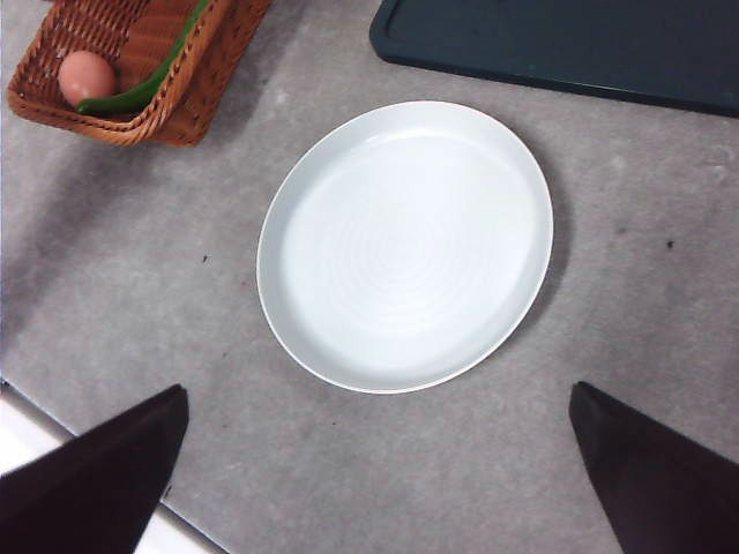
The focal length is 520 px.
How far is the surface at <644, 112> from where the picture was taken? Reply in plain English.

Approximately 30.0 cm.

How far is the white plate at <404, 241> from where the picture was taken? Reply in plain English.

Approximately 32.7 cm.

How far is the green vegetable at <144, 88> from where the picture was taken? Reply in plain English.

Approximately 40.6 cm.

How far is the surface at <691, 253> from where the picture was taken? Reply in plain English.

Approximately 26.8 cm.

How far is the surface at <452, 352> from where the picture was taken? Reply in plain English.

Approximately 29.3 cm.

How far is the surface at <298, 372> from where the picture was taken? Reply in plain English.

Approximately 32.9 cm.

